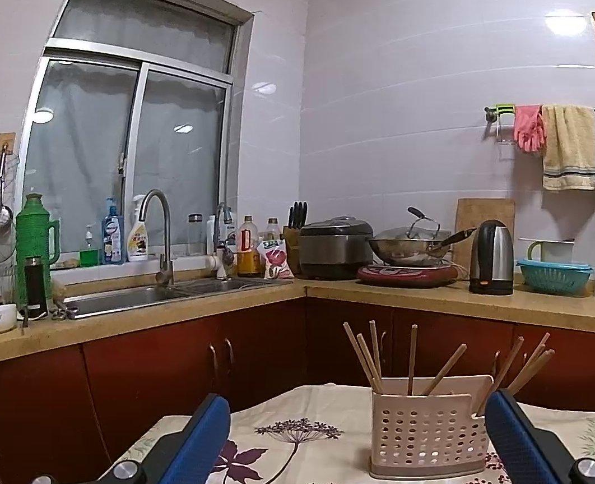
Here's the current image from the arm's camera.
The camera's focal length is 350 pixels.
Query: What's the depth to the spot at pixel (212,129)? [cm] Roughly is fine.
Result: Roughly 183 centimetres from the viewpoint.
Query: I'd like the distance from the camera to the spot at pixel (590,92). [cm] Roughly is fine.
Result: That's 94 centimetres.
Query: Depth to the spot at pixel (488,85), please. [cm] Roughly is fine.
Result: About 126 centimetres.
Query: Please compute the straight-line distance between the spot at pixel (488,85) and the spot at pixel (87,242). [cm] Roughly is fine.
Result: I'd say 180 centimetres.
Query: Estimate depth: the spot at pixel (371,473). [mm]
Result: Roughly 415 millimetres from the viewpoint.
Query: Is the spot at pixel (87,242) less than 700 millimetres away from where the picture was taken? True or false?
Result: false
